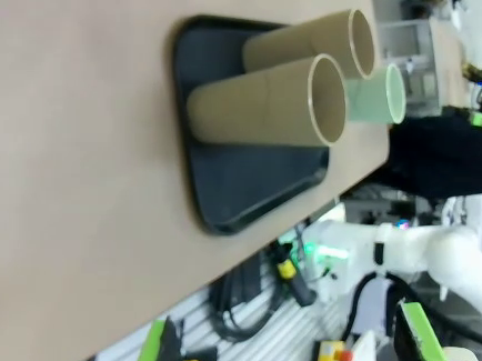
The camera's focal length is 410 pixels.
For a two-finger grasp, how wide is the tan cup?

75 millimetres.

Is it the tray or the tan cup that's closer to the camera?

The tan cup.

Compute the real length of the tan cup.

171 millimetres.

